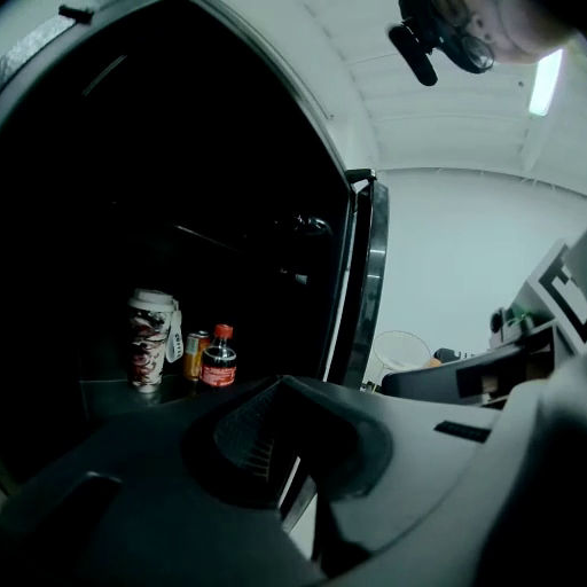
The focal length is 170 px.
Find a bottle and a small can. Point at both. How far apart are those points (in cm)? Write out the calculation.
Bottle: at (218, 357), depth ≈ 25.2 cm
Small can: at (194, 354), depth ≈ 34.3 cm
Difference across the image ≈ 9.4 cm
Depth difference = 34.3 − 25.2 = 9.1 cm
Total distance = √(difference across the image² + depth difference²) = √(9.4² + 9.1²) = 13.1 cm
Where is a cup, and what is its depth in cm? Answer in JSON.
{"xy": [148, 341], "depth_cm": 25.0}
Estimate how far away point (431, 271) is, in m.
1.42
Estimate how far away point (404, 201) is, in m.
1.64
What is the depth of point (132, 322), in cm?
24.0
